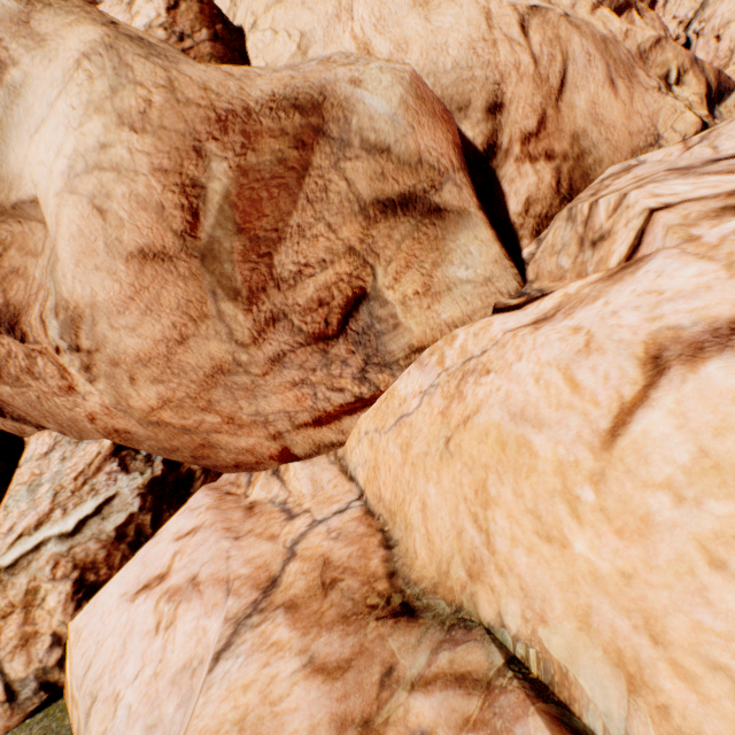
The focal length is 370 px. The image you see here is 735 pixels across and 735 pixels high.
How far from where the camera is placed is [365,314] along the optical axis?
19.9 feet

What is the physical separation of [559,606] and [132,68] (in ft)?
25.5

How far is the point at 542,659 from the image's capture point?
261 cm

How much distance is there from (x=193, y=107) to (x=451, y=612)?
6975mm

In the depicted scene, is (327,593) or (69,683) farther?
(69,683)

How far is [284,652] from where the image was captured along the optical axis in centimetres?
342

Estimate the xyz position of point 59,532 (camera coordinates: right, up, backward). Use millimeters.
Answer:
(-5434, -2904, -6477)

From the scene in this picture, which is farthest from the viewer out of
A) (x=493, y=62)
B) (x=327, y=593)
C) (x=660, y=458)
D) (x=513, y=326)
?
(x=493, y=62)

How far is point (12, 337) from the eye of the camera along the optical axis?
20.2 feet

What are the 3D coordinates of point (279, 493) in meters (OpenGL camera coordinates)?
(-1.68, -2.40, -7.01)

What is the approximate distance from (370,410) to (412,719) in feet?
14.1

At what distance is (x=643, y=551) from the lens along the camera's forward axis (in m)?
2.34

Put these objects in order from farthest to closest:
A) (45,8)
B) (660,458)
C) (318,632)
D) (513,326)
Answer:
1. (45,8)
2. (513,326)
3. (318,632)
4. (660,458)

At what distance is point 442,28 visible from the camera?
25.2 ft

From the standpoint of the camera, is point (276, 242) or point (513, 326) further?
point (276, 242)

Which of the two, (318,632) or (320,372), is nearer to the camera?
(318,632)

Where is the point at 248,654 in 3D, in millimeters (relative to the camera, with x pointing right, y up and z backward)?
(-1151, -2775, -3559)

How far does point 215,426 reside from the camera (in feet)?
21.9

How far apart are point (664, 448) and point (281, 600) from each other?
403 centimetres

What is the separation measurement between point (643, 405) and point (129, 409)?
7.19 metres

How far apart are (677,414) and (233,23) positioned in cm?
1315

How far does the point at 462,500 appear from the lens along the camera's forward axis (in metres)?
3.72

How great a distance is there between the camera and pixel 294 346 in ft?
18.8
